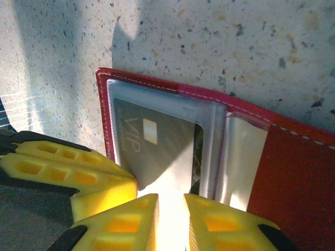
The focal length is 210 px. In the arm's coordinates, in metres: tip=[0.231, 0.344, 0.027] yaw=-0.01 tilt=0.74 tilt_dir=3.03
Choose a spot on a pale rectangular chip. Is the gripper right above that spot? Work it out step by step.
Pale rectangular chip: at (151, 131)
Spot straight below the gripper: (178, 197)
Gap right in the picture ≈ -0.015 m
Gap up in the picture ≈ 0.031 m
Picture right, in the arm's axes = (cos(yaw), sin(yaw)) = (cos(-0.01), sin(-0.01)) = (1.000, -0.010)
Picture up, in the arm's axes = (-sin(yaw), cos(yaw)) = (0.010, 1.000)
Move = gap right · picture right + gap up · picture up = -0.015 · (1.000, -0.010) + 0.031 · (0.010, 1.000) = (-0.015, 0.031) m
Goal = tip + move = (0.231, 0.344) + (-0.015, 0.031) = (0.216, 0.375) m
Length of the move = √((-0.015)² + 0.031²) = 0.034 m
Lined up (within 0.02 m)? 0.034 ≥ 0.02, so no
